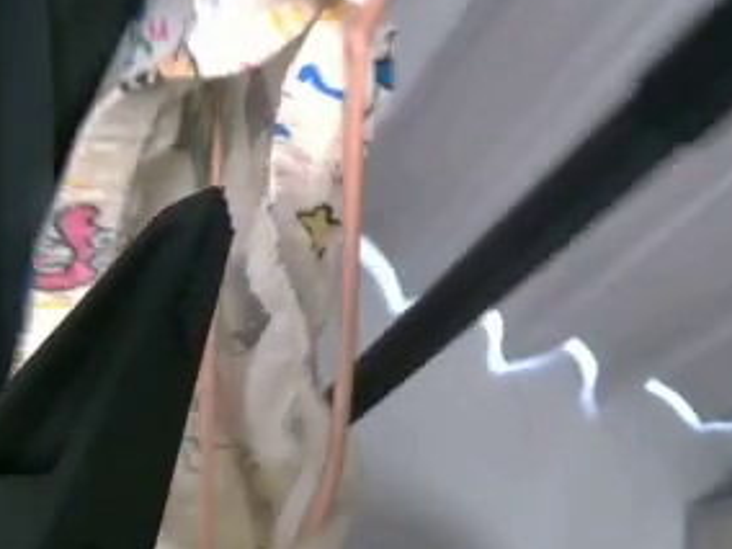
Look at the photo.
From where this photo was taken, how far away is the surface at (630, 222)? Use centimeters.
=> around 114.9 cm
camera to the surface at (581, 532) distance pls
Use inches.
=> around 54.2 in
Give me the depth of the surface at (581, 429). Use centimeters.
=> around 146.8 cm
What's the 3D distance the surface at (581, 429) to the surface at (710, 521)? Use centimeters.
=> around 26.6 cm
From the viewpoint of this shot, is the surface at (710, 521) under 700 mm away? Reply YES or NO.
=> NO
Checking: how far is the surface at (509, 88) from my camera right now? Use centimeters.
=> around 101.5 cm
